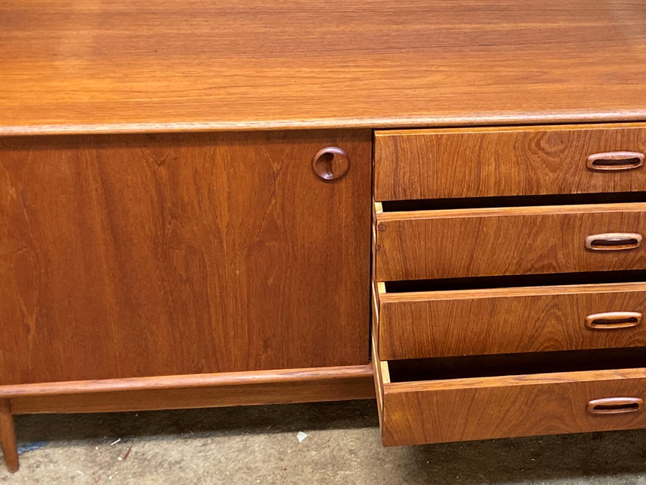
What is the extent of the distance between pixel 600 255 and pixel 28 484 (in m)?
1.01

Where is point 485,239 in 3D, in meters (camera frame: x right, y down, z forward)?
(0.22, 0.00, 1.32)

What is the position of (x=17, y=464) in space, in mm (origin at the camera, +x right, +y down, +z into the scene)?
(-517, 377, 1670)

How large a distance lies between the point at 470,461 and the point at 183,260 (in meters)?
0.63

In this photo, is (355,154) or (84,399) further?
(84,399)

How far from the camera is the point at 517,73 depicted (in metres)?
1.38

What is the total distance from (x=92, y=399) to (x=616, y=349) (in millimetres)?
866

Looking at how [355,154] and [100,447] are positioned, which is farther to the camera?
[100,447]

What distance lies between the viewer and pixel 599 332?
1.41 meters

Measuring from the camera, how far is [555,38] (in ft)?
4.83

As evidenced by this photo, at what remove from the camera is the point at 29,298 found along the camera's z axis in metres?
1.42

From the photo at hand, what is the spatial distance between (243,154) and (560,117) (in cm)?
42

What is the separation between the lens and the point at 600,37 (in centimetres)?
147

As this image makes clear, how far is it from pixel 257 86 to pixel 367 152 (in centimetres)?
18

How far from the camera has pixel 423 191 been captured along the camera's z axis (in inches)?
51.9

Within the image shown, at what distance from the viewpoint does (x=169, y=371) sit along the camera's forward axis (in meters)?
1.53

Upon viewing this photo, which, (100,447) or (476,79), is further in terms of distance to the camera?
(100,447)

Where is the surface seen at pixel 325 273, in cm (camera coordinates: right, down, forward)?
(0, 5, 144)

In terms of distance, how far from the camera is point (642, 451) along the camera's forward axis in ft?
5.49

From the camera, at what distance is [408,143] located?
4.19 ft

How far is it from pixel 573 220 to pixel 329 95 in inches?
14.7
